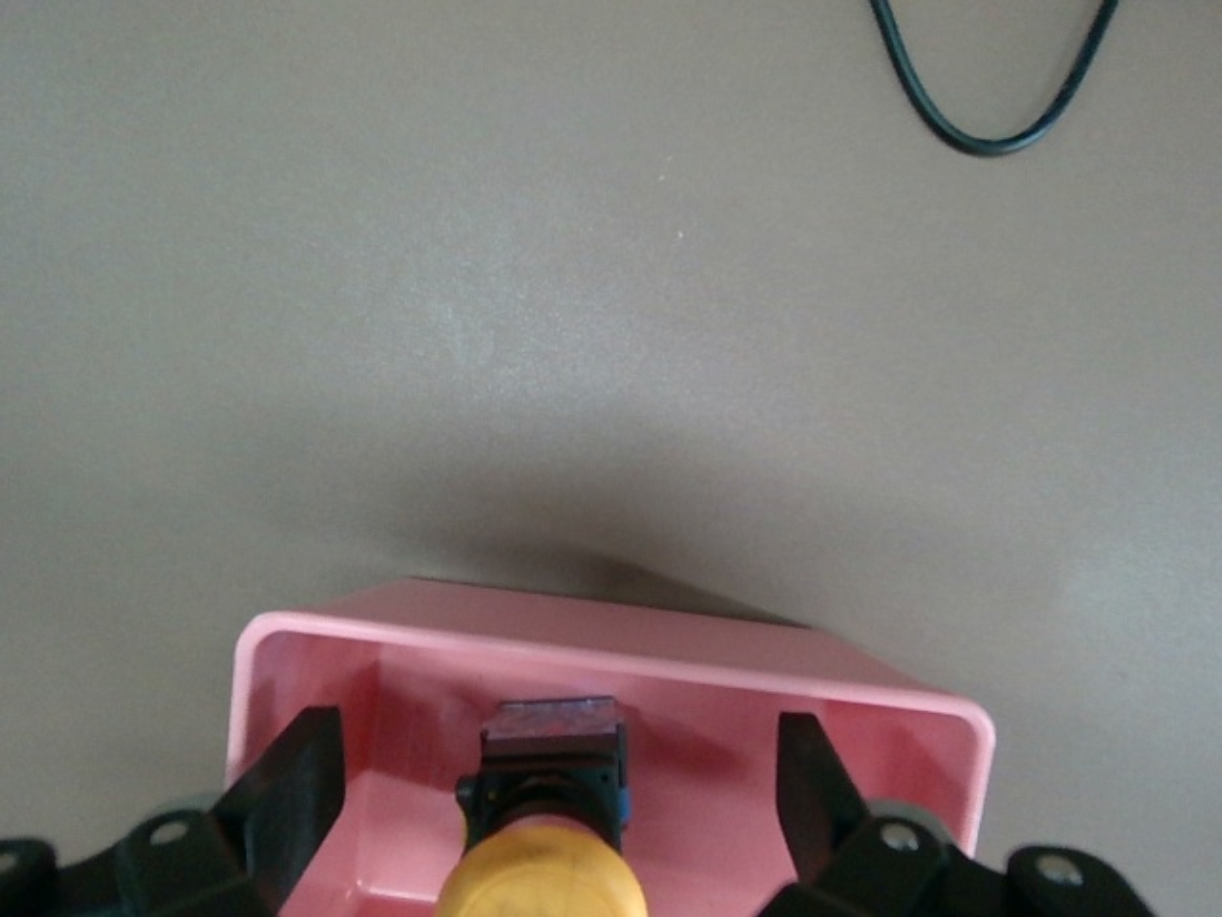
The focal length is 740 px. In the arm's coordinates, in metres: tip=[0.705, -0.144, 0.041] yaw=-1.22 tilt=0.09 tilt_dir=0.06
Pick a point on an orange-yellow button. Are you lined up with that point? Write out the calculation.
Orange-yellow button: pixel (539, 870)
Where the gripper would land: (572, 668)
Error right in the picture ≈ -0.004 m
Error up in the picture ≈ -0.010 m
Picture right, in the arm's axes = (cos(yaw), sin(yaw)) = (cos(-1.22), sin(-1.22)) = (0.344, -0.939)
Picture up, in the arm's axes = (-sin(yaw), cos(yaw)) = (0.939, 0.344)
Move = error right × picture right + error up × picture up = -0.004 × (0.344, -0.939) + (-0.010) × (0.939, 0.344) = (-0.011, 0.000) m
Target = tip + move = (0.705, -0.144) + (-0.011, 0.000) = (0.694, -0.144) m
Distance to move = √((-0.011)² + 0.000²) = 0.011 m
Lined up (within 0.02 m)? 0.011 < 0.02, so yes
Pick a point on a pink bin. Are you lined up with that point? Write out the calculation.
Pink bin: pixel (631, 660)
Where the gripper would land: (572, 668)
Error right in the picture ≈ 0.013 m
Error up in the picture ≈ 0.022 m
Picture right, in the arm's axes = (cos(yaw), sin(yaw)) = (cos(-1.22), sin(-1.22)) = (0.344, -0.939)
Picture up, in the arm's axes = (-sin(yaw), cos(yaw)) = (0.939, 0.344)
Move = error right × picture right + error up × picture up = 0.013 × (0.344, -0.939) + 0.022 × (0.939, 0.344) = (0.025, -0.005) m
Target = tip + move = (0.705, -0.144) + (0.025, -0.005) = (0.730, -0.149) m
Distance to move = √(0.025² + (-0.005)²) = 0.025 m
Lined up (within 0.02 m)? 0.025 ≥ 0.02, so no
